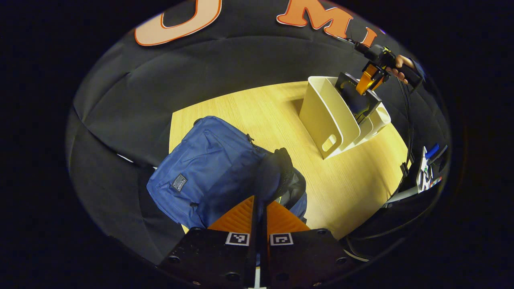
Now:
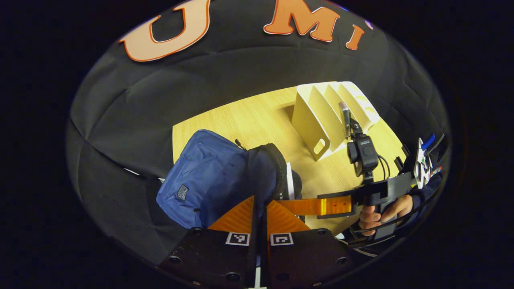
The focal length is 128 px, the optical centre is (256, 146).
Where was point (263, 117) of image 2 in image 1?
[269, 108]
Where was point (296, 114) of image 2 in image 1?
[305, 107]
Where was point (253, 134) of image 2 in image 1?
[257, 126]
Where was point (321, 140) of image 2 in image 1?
[331, 137]
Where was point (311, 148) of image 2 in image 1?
[319, 145]
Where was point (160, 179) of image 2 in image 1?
[155, 167]
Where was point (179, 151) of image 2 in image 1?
[177, 140]
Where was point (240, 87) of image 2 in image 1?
[247, 76]
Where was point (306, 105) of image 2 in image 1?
[319, 97]
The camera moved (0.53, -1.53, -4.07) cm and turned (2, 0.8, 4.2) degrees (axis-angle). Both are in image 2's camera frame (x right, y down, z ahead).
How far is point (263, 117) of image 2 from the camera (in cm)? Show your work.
Match in image 1: (269, 108)
Lens distortion: too large to triangulate
Depth by eye: about 57.3 cm
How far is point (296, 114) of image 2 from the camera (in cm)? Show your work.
Match in image 1: (305, 107)
Lens distortion: too large to triangulate
Depth by eye: about 47.0 cm
